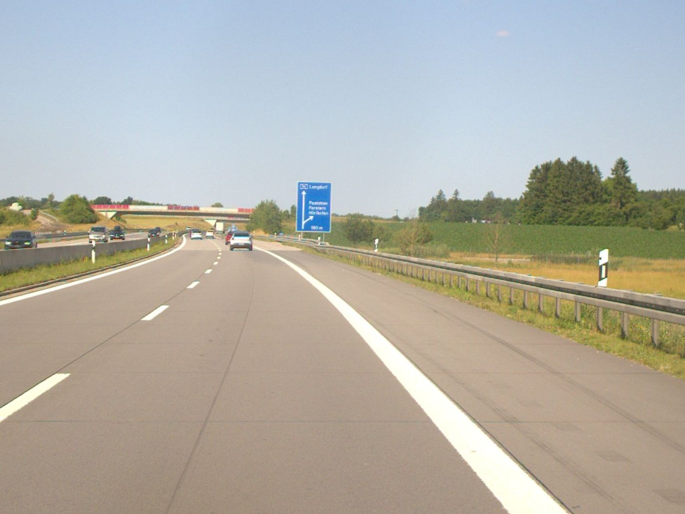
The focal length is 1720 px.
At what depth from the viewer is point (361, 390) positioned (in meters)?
16.6

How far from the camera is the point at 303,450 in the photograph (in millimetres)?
11917

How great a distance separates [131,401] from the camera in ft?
50.7

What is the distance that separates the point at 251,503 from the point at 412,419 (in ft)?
14.8

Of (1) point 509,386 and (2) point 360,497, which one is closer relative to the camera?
(2) point 360,497

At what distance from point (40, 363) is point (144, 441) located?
7.54 metres

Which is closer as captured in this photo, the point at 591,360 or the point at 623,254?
the point at 591,360

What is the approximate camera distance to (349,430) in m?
13.4

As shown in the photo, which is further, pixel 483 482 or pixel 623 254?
pixel 623 254

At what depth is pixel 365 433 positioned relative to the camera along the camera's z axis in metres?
13.1

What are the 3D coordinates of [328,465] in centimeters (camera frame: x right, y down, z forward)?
(-9, 137, 1143)

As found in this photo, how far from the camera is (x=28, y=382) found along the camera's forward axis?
56.7 ft

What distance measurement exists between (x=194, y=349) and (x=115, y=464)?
10.9m

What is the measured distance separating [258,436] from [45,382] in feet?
16.4

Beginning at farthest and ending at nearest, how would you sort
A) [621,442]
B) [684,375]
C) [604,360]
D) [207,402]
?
[604,360] > [684,375] > [207,402] > [621,442]

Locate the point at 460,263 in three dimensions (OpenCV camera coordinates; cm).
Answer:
(332, 20, 4868)

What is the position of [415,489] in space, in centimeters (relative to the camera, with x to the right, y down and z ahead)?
(43, 138, 1030)

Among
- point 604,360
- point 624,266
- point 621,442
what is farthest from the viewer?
point 624,266

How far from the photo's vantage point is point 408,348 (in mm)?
22576

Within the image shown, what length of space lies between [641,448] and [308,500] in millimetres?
3393

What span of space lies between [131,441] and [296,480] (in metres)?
2.10

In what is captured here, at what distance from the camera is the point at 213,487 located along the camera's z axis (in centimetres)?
1035

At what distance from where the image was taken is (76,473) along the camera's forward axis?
1084 centimetres
